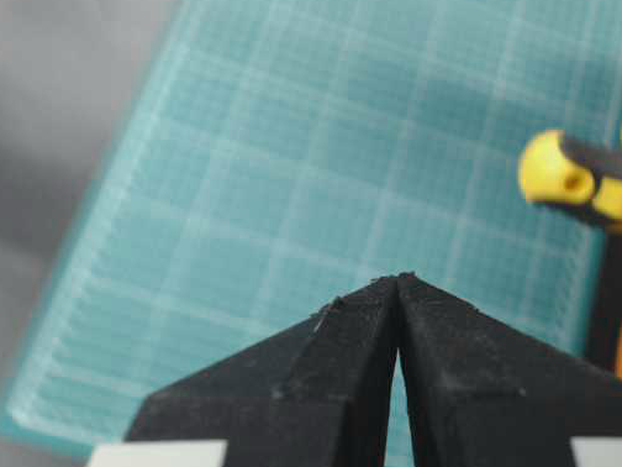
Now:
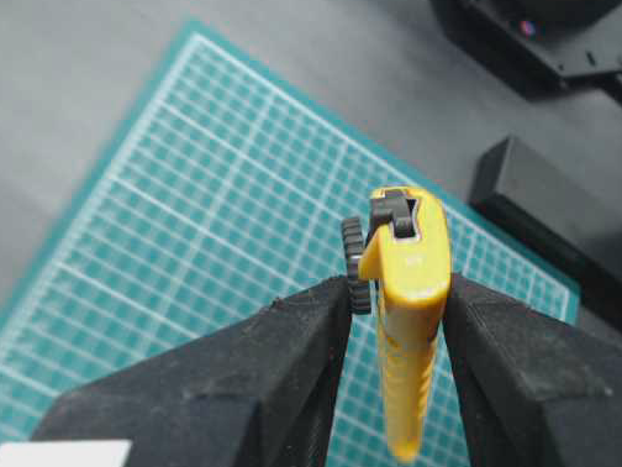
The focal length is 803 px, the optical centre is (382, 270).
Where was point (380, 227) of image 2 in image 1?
moved
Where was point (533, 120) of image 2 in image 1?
out of view
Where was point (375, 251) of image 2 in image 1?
moved
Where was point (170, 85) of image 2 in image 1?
out of view
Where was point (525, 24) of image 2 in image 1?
out of view
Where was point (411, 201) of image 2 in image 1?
moved
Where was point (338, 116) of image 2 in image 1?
out of view
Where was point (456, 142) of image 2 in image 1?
out of view
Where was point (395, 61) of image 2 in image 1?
out of view
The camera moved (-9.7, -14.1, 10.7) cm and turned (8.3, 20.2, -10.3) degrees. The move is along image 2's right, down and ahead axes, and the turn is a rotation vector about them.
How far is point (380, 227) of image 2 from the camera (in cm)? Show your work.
Same point in image 1: it moved, so can't triangulate
Depth ≈ 13.8 cm
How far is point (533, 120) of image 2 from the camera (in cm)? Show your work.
Same point in image 1: out of view, so can't triangulate
Depth ≈ 52.3 cm
